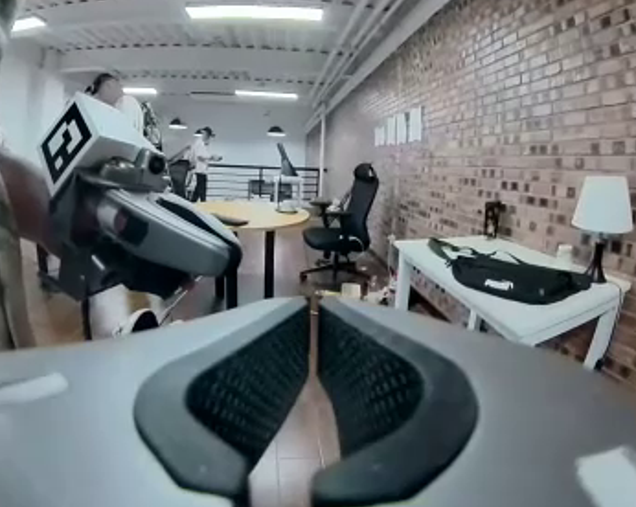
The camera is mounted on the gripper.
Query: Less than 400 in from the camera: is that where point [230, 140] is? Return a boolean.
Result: True
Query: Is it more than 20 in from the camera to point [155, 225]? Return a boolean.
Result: False
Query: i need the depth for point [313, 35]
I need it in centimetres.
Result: 310.1 cm.
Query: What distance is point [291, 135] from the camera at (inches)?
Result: About 191.7 in from the camera.
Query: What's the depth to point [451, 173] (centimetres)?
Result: Approximately 173.2 cm.
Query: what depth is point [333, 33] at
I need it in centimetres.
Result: It's roughly 299.8 cm from the lens.
